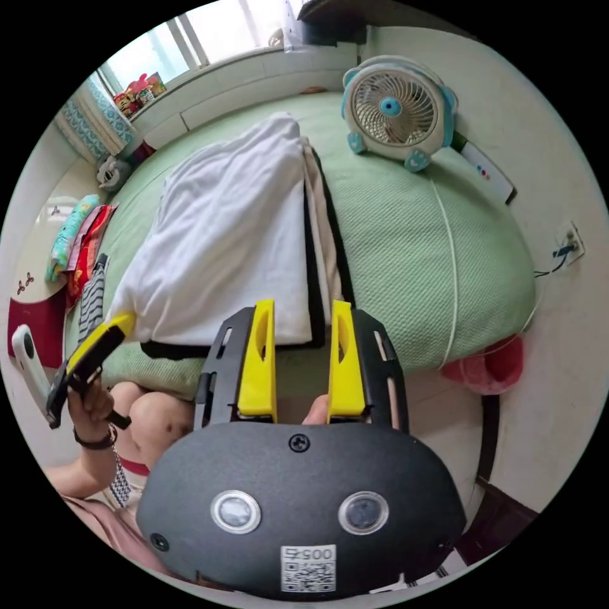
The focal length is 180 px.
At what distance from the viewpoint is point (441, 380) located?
585 millimetres

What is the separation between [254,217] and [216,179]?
11.4 centimetres

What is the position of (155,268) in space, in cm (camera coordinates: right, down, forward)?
(-20.2, -5.4, 18.5)

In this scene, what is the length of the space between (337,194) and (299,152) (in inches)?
4.97

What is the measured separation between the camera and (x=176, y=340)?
0.175m

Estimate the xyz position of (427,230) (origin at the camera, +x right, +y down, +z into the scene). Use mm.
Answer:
(216, -139, 253)

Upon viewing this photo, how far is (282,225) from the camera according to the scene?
191 millimetres

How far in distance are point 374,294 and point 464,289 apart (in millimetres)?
163

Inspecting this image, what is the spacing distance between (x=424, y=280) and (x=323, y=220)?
0.583ft

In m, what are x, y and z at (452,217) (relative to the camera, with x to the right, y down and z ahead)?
(0.286, -0.178, 0.249)

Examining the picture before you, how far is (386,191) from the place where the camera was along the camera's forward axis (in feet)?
0.930

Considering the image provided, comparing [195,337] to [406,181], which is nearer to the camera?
[195,337]

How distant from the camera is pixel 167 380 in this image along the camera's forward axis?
27.8 centimetres

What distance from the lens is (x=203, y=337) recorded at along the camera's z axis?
179 mm

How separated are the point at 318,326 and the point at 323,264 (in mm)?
69

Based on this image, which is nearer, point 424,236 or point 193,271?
point 193,271

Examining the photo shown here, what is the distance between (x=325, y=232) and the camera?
0.216 meters

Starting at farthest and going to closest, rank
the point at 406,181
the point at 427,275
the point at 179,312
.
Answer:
the point at 406,181 → the point at 427,275 → the point at 179,312

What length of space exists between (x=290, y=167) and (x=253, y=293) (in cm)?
17.3

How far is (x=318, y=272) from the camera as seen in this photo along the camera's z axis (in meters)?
0.194

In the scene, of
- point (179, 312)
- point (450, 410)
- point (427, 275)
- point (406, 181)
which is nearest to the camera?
point (179, 312)

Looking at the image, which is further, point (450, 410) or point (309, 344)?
point (450, 410)

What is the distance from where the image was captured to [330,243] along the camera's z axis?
0.220m
